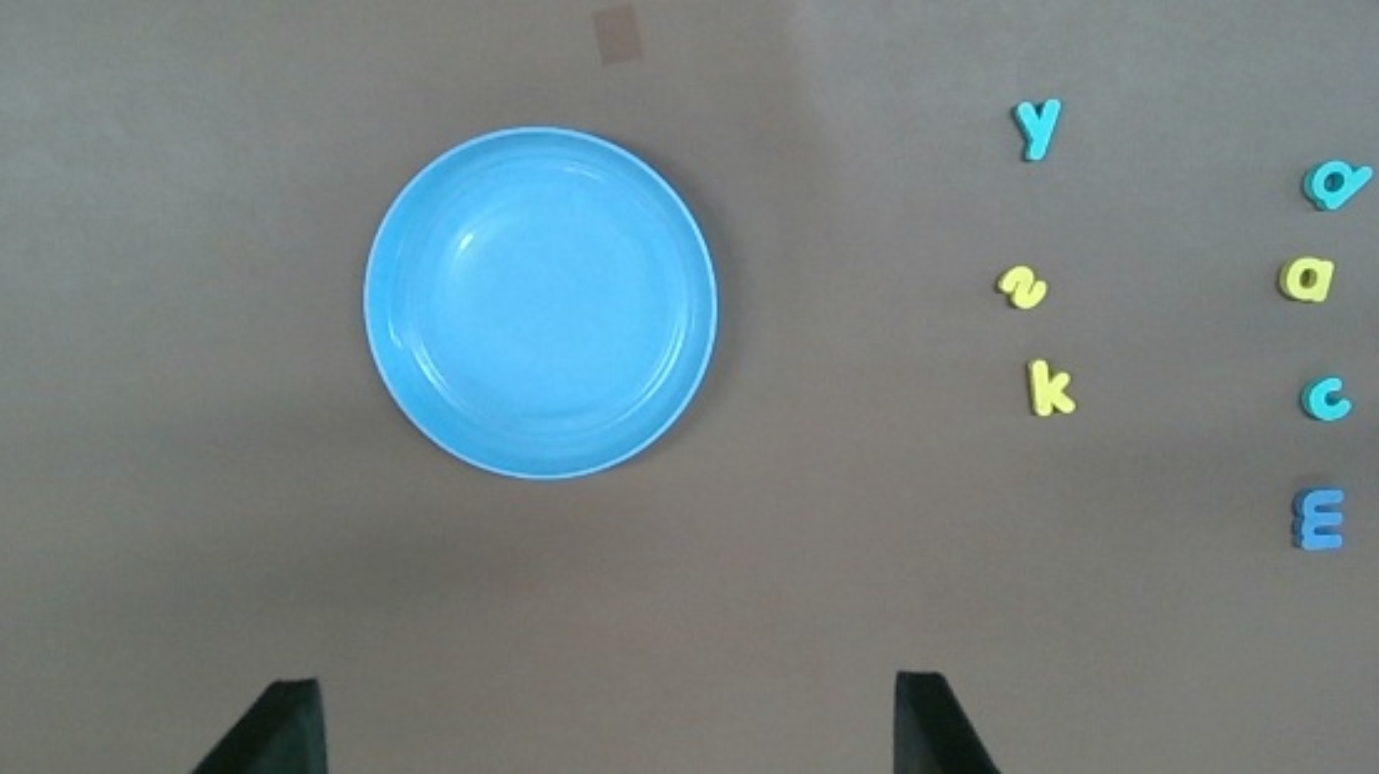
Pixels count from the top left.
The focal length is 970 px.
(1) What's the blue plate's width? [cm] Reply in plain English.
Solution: About 19.9 centimeters.
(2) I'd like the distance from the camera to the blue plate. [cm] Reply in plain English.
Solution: 55.7 centimeters, roughly.
